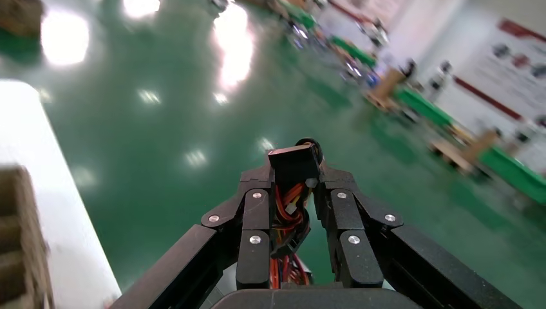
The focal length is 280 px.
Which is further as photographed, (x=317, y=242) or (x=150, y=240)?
(x=317, y=242)

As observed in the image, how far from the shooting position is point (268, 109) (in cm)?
346.7

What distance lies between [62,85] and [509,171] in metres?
6.093

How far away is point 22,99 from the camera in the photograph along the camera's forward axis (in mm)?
944

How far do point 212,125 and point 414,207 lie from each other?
2.385 meters

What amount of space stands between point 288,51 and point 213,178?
4588 millimetres

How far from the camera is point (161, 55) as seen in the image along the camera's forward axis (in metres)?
3.184

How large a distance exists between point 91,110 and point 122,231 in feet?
3.528

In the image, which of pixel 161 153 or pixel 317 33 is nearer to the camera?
pixel 161 153

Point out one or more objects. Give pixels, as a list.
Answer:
- black connector [292, 164]

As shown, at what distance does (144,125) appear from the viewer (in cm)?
221.8

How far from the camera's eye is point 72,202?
0.753 meters

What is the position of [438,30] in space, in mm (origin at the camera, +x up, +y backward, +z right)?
(3098, -6789, 3990)

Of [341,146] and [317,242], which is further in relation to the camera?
[341,146]

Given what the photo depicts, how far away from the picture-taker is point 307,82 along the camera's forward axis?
16.332 ft

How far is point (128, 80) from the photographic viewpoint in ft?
8.363

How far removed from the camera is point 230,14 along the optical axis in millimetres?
5997

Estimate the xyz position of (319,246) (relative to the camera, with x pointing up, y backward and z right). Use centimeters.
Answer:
(-64.8, -203.3, 31.7)
